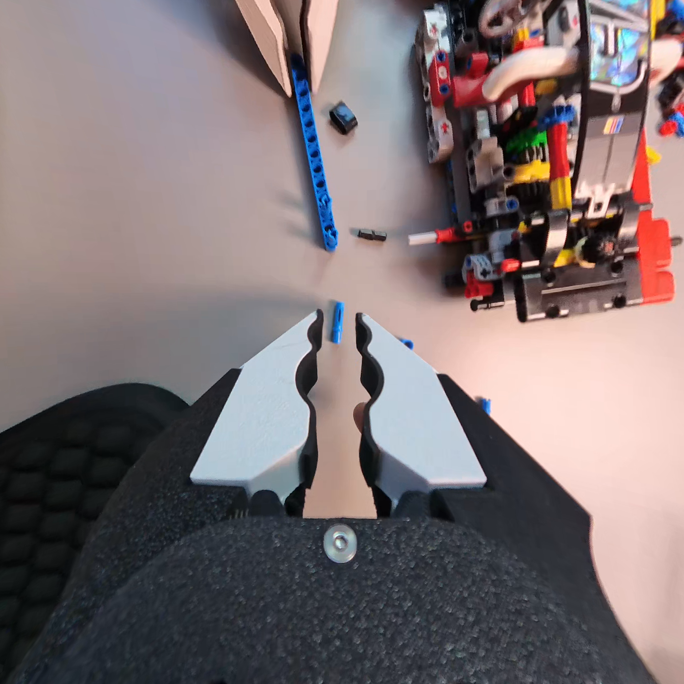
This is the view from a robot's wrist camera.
please estimate depth for pixel x=656, y=357
Measure in cm. Number only. 18.8
In terms of depth, which comes first from the camera: the loose blue pin located at x=336, y=321 or pixel x=369, y=560? pixel x=369, y=560
Who is nearer to the camera, pixel x=101, y=67 or pixel x=656, y=656? pixel x=101, y=67
How far does pixel x=121, y=450 lie from the point of view of this shot (cm)? Number only. 14.1
Guess how far pixel x=197, y=362 is from the lens. Measure in cm. Number only. 16.2
How far is pixel x=527, y=429 from me, looking through this camera (cm)? Number only. 18.2
